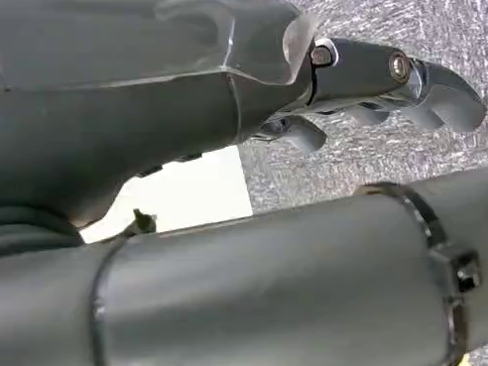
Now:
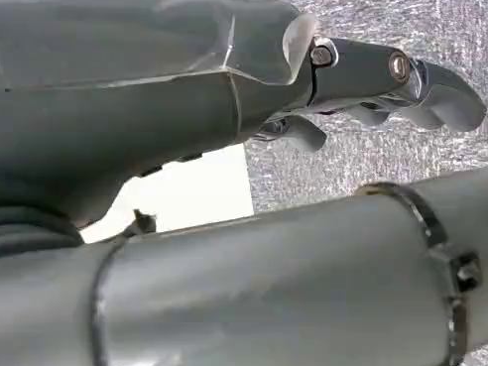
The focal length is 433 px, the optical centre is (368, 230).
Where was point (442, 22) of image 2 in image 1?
[428, 42]
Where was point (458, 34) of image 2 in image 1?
[444, 51]
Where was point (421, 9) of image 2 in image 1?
[406, 33]
